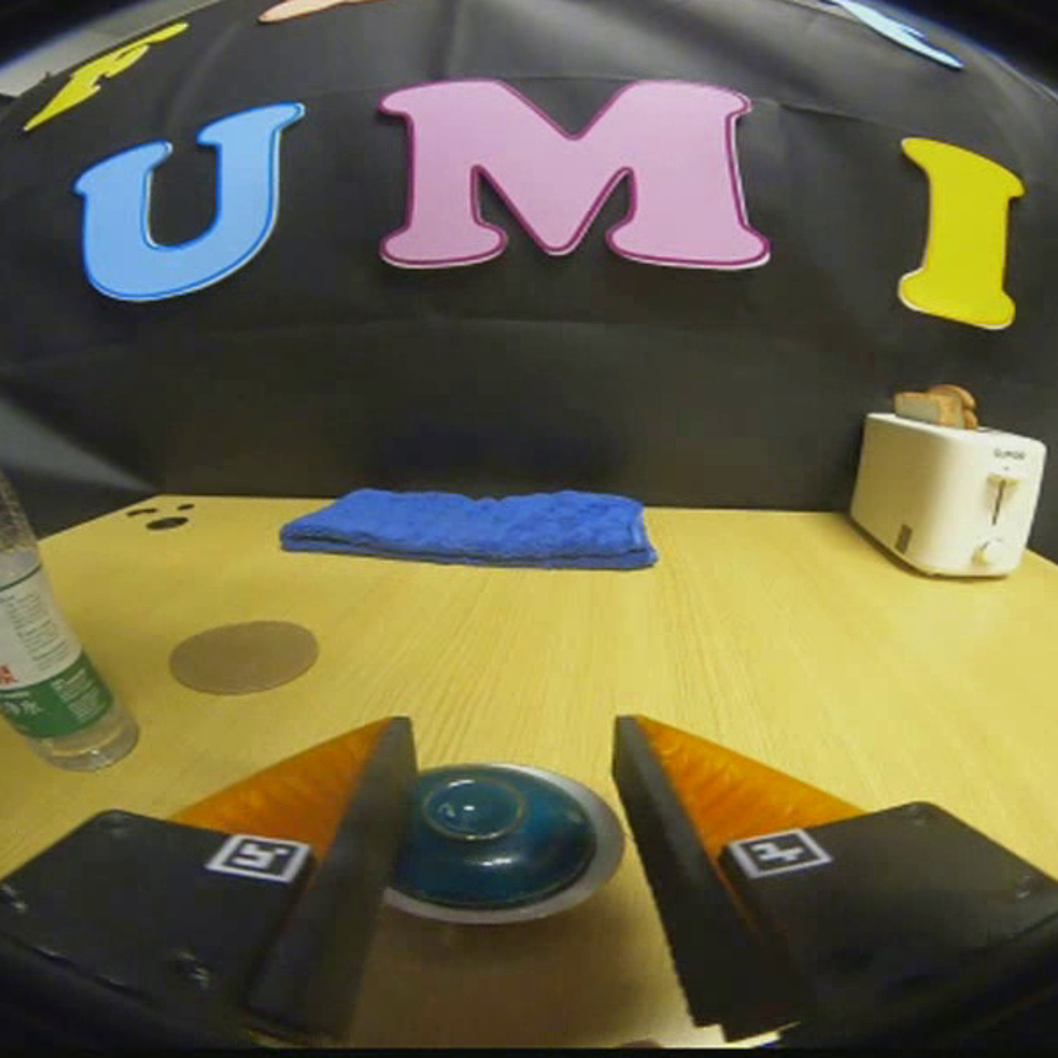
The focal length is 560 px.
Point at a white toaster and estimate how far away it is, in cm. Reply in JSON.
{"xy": [950, 478], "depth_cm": 38.8}
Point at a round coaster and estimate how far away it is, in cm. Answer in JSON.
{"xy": [250, 655], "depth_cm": 33.3}
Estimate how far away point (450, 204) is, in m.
0.496
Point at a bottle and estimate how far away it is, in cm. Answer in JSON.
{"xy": [69, 717], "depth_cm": 18.9}
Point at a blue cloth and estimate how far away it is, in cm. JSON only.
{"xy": [549, 531], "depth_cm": 51.9}
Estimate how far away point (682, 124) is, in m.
0.429
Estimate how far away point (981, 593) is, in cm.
38.2
